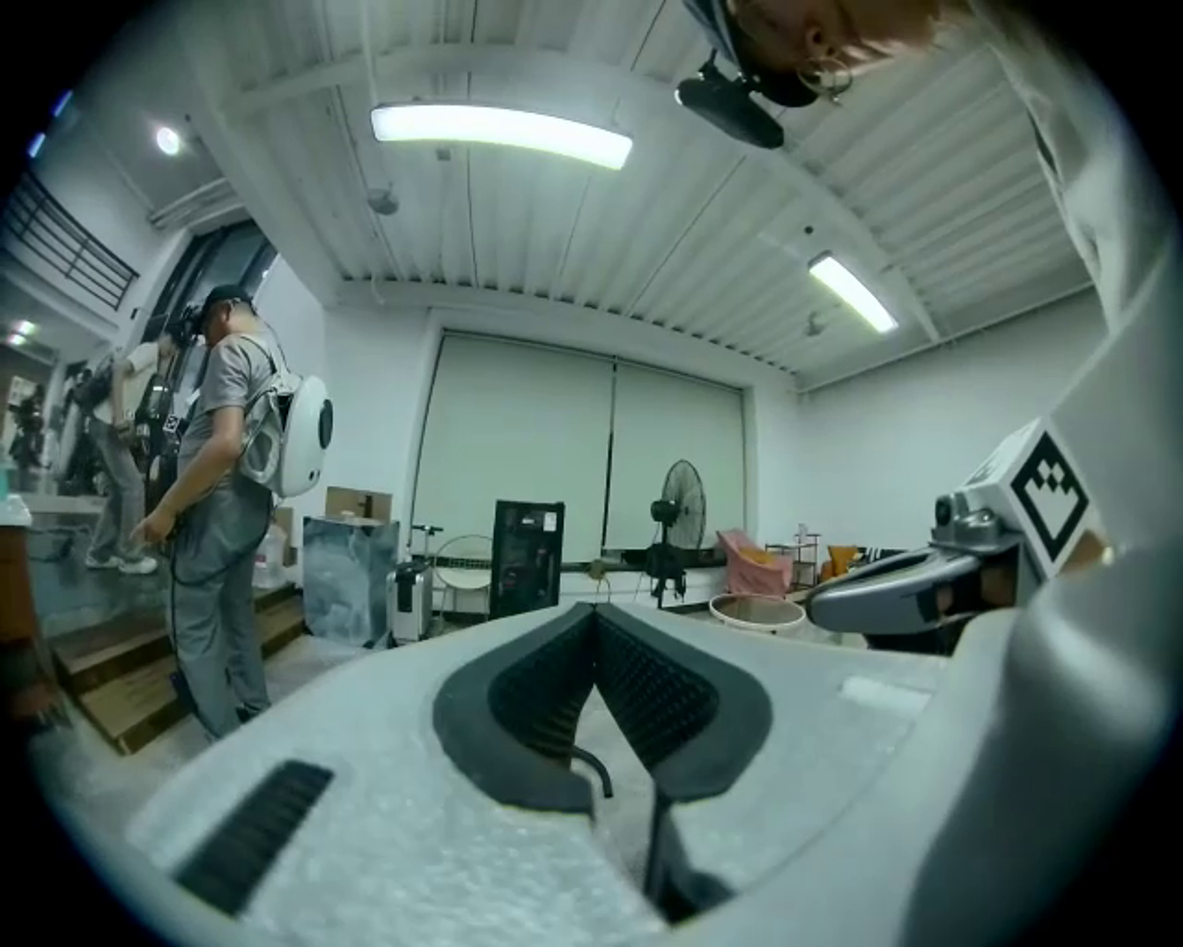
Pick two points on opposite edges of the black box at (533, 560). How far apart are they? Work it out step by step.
Actual span ≈ 38.4 cm
Edge pixels: (493, 558), (561, 562)
Span in pixels = √((561 − 493)² + (562 − 558)²) = 68 px
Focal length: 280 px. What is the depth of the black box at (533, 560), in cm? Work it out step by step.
Distance from the camera = focal length × actual span ÷ span in pixels = 280 × 38.4 ÷ 68 = 158.1 cm
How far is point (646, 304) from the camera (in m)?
2.467
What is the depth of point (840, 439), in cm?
282.6
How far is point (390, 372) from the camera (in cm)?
205.2
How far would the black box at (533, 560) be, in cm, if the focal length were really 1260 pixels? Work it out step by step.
Distance from the camera = focal length × actual span ÷ span in pixels = 1260 × 38.4 ÷ 68 = 711.5 cm
